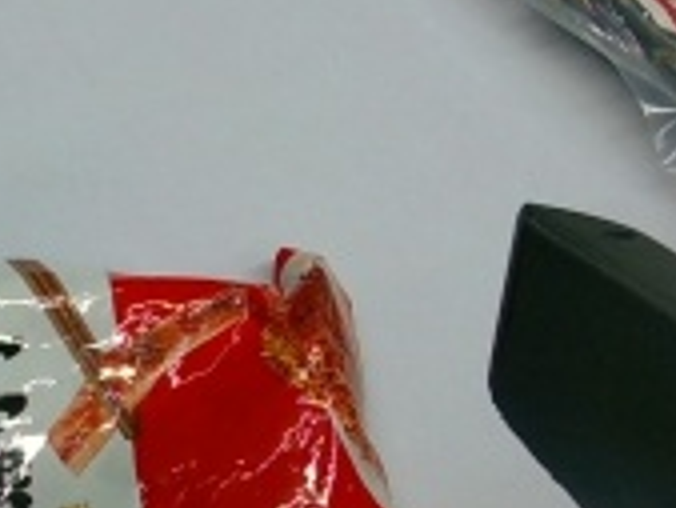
### The surface at (x=90, y=38) — depth (inches)? Roughly is fine.
Roughly 10 inches

### Range to the surface at (x=538, y=374) (inches)? Roughly is fine.
Roughly 4 inches

### What's the range from the camera to the surface at (x=66, y=354) (inches)? Roughly is fine.
Roughly 7 inches

